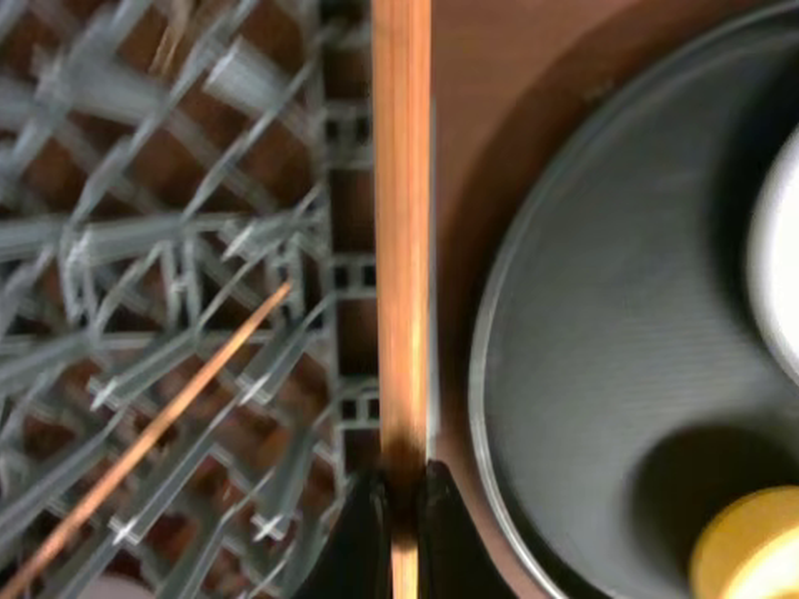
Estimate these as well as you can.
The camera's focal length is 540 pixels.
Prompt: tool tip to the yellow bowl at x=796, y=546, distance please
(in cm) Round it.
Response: 27 centimeters

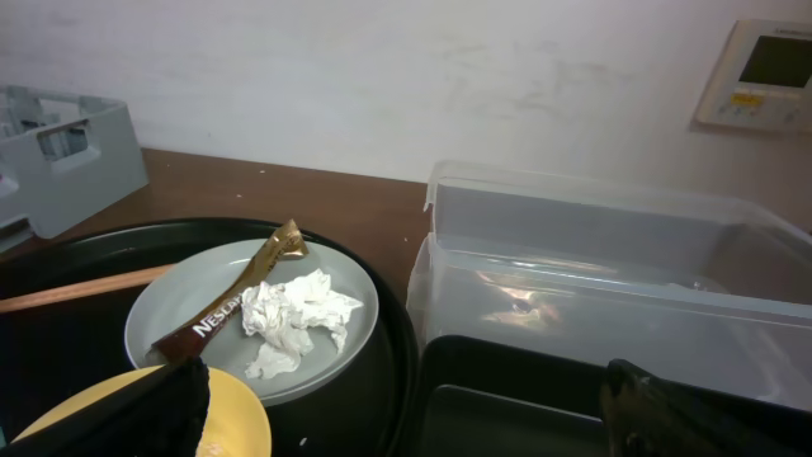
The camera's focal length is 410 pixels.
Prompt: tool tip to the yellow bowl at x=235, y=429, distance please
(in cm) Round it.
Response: 16 centimeters

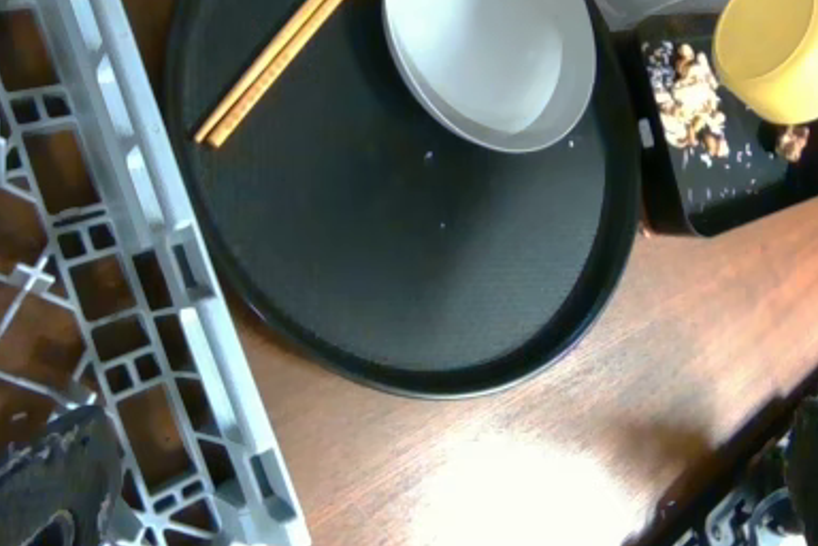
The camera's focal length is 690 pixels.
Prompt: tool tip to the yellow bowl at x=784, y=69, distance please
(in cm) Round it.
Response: 43 centimeters

